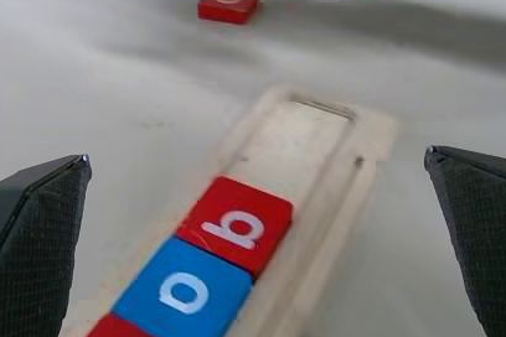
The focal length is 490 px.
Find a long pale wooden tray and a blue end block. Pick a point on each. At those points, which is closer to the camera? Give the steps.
Long pale wooden tray: at (300, 148), depth ≈ 20.2 cm
Blue end block: at (185, 299), depth ≈ 14.0 cm
Depths: 14.0 < 20.2
Closer: blue end block
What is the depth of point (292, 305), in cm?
15.2
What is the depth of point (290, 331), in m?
0.147
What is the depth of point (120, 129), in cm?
21.8
